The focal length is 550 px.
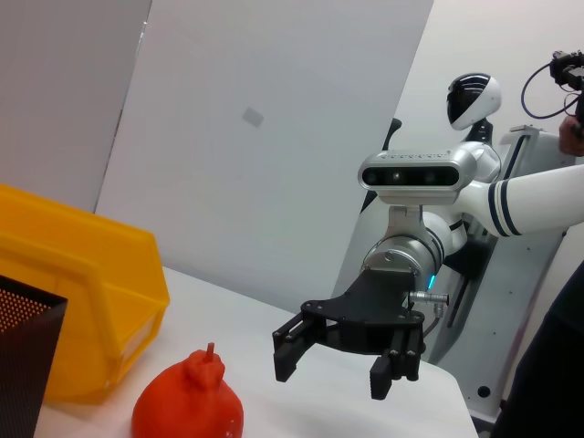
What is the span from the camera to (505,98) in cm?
243.8

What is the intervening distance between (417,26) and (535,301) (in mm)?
1602

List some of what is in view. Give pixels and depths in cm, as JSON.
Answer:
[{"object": "desk", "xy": [315, 394], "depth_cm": 59.6}, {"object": "trash can", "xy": [77, 293], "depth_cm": 41.7}, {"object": "orange", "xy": [187, 407], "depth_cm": 39.6}]

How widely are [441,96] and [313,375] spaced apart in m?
2.059

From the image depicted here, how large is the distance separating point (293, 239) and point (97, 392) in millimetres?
457

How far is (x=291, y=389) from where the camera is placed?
591 millimetres

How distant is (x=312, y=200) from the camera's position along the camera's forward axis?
2.852 feet

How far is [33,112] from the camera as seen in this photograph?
2.570 feet

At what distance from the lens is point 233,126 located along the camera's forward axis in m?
0.857

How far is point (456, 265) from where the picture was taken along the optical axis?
203.7 centimetres

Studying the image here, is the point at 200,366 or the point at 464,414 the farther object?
the point at 464,414

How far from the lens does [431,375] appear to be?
76.6 centimetres

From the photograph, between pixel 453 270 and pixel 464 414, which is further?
pixel 453 270

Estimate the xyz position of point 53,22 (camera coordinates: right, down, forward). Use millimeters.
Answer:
(-316, -271, 764)

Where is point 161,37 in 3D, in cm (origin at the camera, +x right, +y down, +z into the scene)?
(-18.7, -27.6, 84.1)

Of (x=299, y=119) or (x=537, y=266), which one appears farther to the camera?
(x=537, y=266)

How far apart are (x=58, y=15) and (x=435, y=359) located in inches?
72.41

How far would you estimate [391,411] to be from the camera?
2.022 feet
